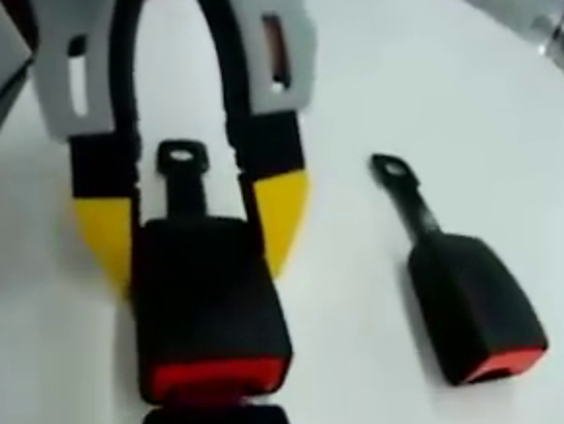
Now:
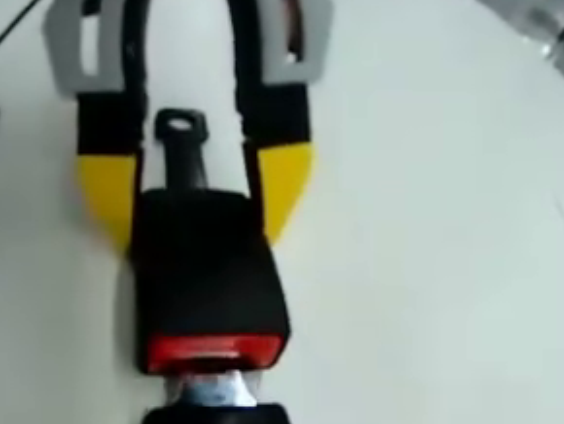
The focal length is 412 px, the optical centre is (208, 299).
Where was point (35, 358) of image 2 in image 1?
[352, 386]
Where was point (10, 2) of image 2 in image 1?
hidden
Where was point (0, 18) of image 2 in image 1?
hidden
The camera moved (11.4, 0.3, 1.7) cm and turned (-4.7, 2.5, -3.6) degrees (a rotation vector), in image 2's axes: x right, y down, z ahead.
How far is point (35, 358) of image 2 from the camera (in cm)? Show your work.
In image 1: (352, 386)
Lens distortion: too large to triangulate
Depth by eye ≈ 14.5 cm
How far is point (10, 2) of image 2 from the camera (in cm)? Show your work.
In image 1: hidden, so can't triangulate
Depth by eye ≈ 29.5 cm
